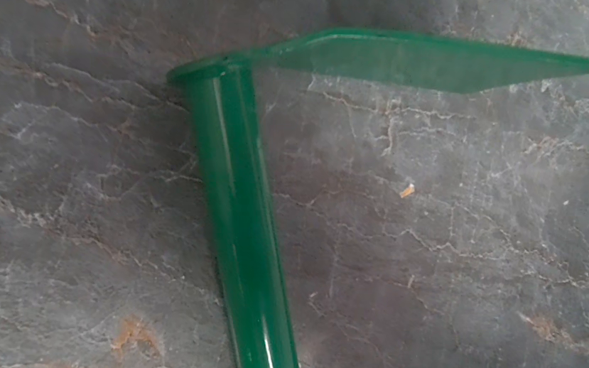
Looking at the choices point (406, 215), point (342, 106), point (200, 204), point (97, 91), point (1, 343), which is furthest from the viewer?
point (406, 215)

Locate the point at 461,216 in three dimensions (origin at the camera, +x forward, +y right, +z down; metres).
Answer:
(0.262, 0.076, 0.017)

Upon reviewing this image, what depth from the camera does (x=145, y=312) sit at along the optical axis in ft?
0.526

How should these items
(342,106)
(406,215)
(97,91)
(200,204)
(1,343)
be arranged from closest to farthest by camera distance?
(1,343) < (97,91) < (200,204) < (342,106) < (406,215)

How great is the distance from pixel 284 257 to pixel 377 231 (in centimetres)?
5.1

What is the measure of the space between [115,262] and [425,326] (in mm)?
159

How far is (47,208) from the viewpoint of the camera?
0.140m

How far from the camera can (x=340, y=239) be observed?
0.709 feet

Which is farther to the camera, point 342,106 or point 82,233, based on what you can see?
point 342,106

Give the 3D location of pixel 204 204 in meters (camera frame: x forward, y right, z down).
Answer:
(0.176, -0.034, 0.007)

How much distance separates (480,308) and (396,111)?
10.9 centimetres

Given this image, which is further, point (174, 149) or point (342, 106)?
point (342, 106)

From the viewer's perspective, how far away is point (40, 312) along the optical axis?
13.7 cm

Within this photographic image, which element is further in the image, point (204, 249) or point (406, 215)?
point (406, 215)

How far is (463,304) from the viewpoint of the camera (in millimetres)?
265

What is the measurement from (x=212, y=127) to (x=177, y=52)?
0.119 ft

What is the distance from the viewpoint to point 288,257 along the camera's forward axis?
19.9cm

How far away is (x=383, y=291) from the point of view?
23.1cm

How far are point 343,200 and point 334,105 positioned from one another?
0.037 m

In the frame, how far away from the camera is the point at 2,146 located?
13.2 centimetres

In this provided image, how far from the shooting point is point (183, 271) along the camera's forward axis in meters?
0.170

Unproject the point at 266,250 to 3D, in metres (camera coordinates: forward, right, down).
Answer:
(0.162, -0.010, 0.021)

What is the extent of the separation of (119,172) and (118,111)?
0.063 ft
